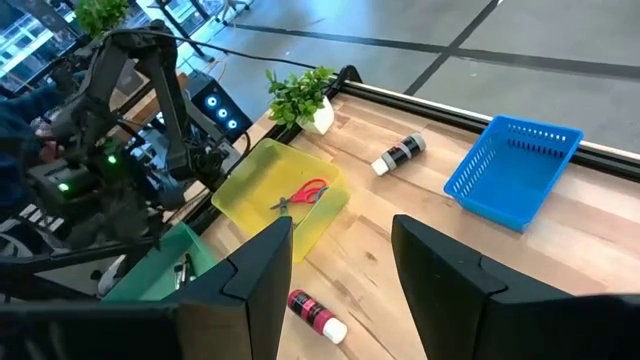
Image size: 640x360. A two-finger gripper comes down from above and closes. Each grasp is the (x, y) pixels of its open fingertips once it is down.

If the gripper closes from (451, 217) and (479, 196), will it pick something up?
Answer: Yes

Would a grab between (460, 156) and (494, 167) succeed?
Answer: Yes

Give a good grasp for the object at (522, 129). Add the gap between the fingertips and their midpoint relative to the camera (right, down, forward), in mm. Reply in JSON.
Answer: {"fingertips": [[466, 149], [493, 167]], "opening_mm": 55, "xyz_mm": [245, -30, 492]}

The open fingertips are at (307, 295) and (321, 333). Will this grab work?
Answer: No

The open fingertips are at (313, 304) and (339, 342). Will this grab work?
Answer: No

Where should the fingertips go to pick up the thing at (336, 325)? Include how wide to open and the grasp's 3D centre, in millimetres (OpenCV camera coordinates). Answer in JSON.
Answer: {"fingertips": [[309, 334], [330, 302]], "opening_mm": 55, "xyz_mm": [3, 207, 480]}

